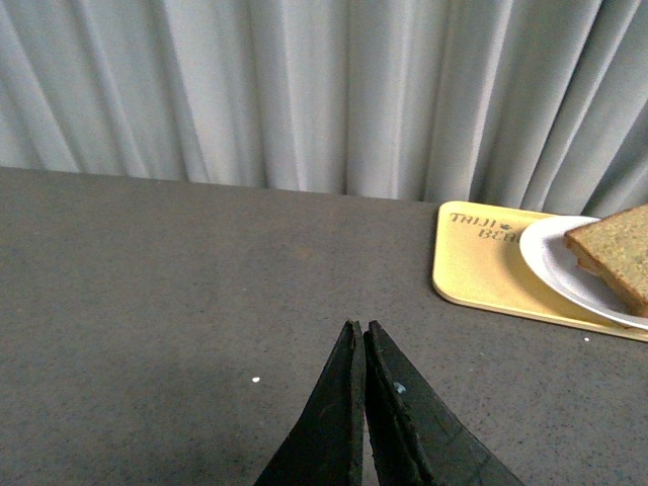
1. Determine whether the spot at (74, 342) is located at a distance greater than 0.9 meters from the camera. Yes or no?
No.
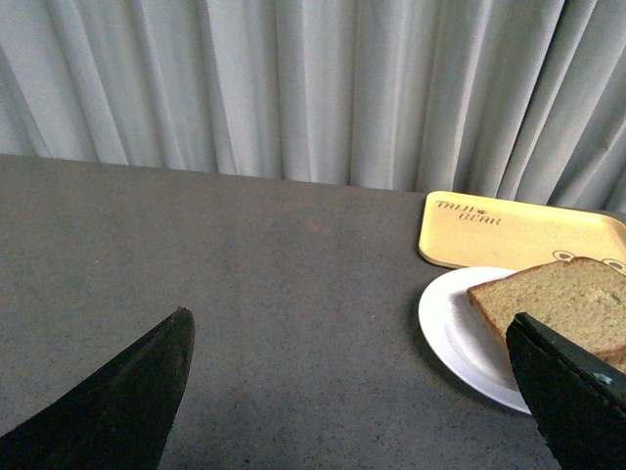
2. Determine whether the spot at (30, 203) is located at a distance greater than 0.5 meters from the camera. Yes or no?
Yes.
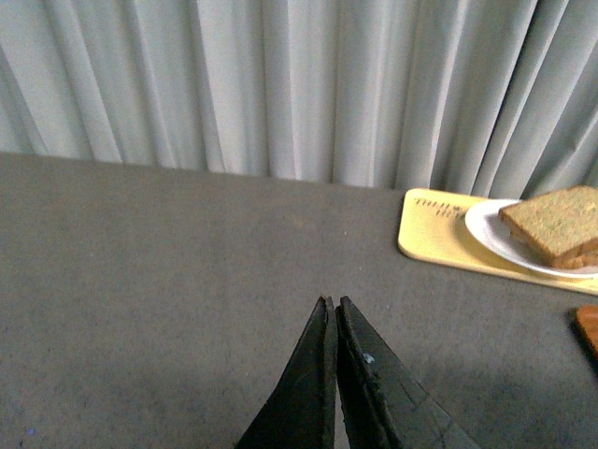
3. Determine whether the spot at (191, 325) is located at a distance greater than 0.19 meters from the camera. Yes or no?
Yes.
